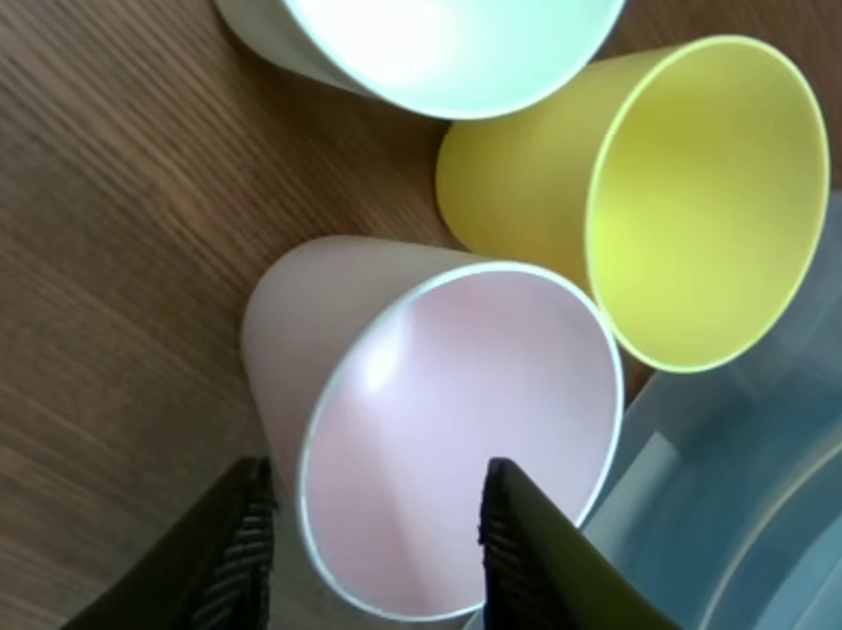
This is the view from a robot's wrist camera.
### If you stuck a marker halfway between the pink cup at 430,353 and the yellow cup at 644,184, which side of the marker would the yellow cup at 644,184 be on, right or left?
Right

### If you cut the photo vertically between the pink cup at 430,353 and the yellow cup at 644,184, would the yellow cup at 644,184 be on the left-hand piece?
No

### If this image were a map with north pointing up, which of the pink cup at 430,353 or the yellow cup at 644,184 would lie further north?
The yellow cup

